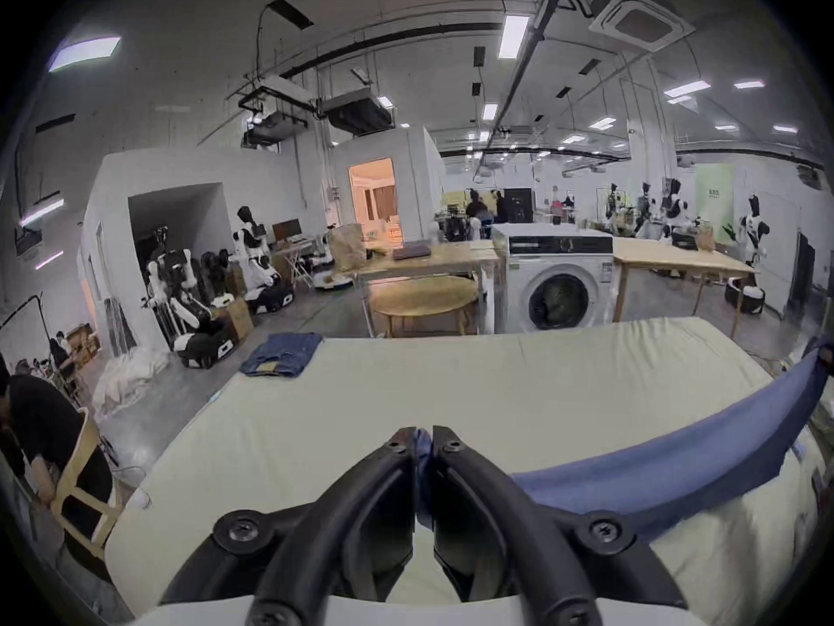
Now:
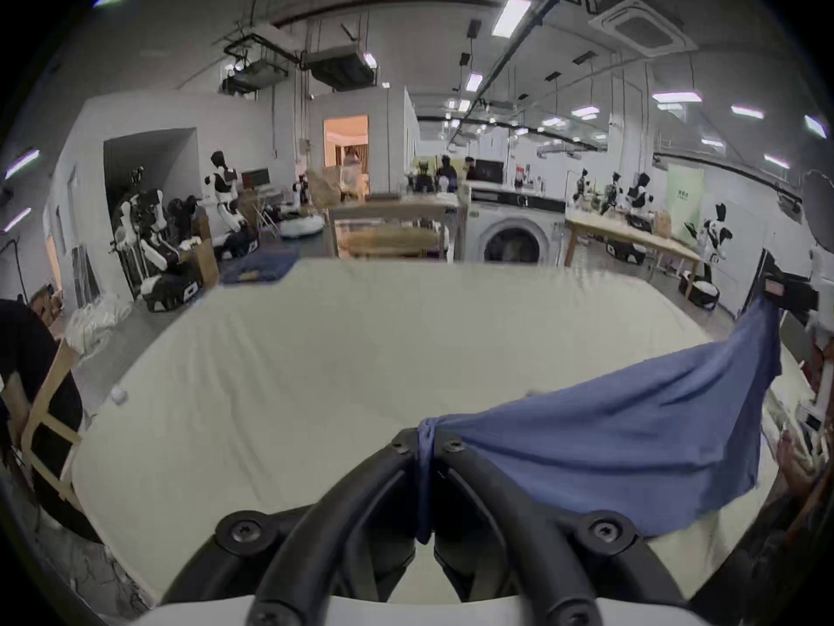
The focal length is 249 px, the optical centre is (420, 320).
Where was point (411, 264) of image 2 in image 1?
[449, 340]
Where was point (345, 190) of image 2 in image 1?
[372, 248]
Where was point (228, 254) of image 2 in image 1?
[263, 308]
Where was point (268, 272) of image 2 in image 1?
[287, 364]
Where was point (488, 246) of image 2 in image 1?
[532, 297]
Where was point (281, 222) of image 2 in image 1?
[314, 273]
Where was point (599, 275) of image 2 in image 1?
[660, 327]
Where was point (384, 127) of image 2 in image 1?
[409, 168]
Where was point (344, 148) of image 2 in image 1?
[373, 190]
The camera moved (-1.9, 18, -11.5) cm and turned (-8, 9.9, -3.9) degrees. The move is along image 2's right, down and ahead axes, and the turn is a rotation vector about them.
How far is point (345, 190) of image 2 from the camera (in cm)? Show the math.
Match in image 1: (372, 248)
Lens distortion: too large to triangulate
Depth ≈ 153.0 cm
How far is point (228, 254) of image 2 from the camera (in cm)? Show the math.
Match in image 1: (263, 308)
Lens distortion: too large to triangulate
Depth ≈ 267.6 cm
